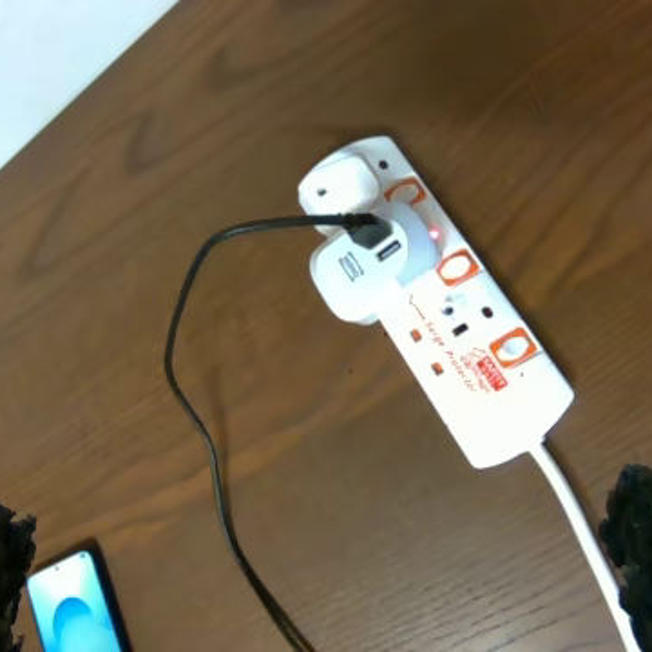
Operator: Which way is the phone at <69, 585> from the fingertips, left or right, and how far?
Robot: 168 mm left
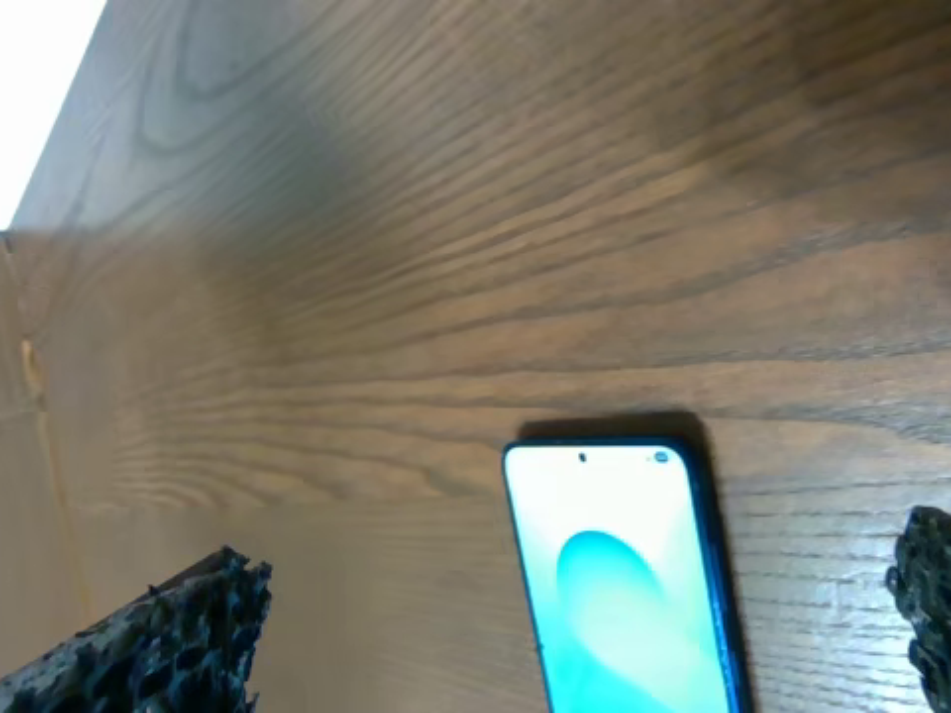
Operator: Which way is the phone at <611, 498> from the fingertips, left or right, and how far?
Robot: 17 mm right
